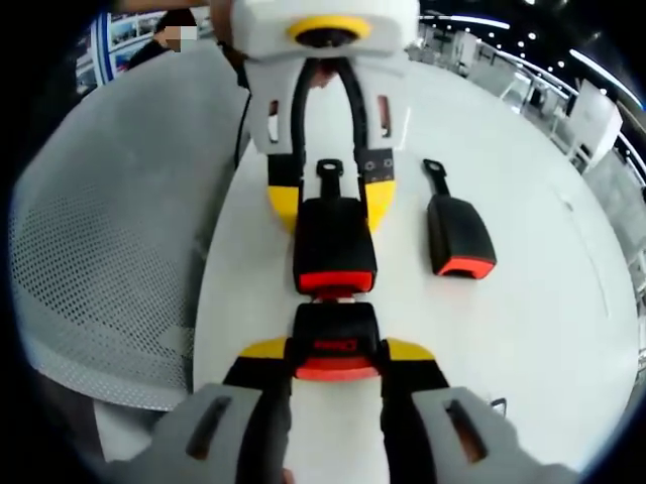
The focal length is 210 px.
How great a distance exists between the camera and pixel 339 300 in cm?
13.0

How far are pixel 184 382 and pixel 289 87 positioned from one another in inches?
8.26

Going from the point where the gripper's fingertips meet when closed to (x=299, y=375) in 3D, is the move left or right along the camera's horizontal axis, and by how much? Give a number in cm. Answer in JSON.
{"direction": "left", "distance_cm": 2.1}

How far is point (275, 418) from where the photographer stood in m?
0.053

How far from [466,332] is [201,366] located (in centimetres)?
19.6

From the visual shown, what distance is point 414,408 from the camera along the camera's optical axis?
0.167 ft

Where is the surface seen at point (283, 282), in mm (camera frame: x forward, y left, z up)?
(152, 34, -26)

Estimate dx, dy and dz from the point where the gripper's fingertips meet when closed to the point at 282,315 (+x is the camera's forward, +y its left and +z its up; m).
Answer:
(0.013, 0.037, 0.016)

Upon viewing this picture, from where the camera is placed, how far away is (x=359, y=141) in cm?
12.3

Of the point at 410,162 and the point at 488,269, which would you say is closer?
the point at 488,269

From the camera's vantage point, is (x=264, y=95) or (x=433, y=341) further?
(x=433, y=341)

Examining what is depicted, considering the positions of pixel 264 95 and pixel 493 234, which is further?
pixel 493 234

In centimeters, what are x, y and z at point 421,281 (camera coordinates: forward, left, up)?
(15.3, -7.0, -2.6)

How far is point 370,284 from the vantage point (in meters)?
0.134

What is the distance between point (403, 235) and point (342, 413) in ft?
0.477

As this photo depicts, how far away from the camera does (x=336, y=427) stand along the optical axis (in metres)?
0.098

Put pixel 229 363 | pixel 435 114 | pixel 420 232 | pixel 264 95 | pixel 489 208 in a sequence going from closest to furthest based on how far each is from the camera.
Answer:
pixel 264 95 < pixel 229 363 < pixel 420 232 < pixel 489 208 < pixel 435 114

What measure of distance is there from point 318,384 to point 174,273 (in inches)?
5.79

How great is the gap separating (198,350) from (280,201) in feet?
0.405

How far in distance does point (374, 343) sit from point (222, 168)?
27.1 centimetres

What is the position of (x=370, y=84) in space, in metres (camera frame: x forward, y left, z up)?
(0.094, -0.023, 0.093)

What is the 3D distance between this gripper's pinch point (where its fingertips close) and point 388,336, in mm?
35

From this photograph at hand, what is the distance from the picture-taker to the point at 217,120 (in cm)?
23.4

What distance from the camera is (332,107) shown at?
327 mm

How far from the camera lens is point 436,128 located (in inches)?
11.88

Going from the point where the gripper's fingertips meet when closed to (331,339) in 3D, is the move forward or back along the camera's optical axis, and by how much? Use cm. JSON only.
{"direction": "back", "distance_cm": 1.8}

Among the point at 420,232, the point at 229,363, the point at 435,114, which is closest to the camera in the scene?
the point at 229,363
